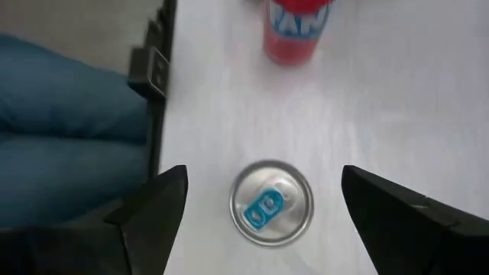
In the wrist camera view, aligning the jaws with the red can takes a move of 3.4 centimetres to the right and 7.7 centimetres up.
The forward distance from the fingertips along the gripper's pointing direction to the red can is 14.0 centimetres.
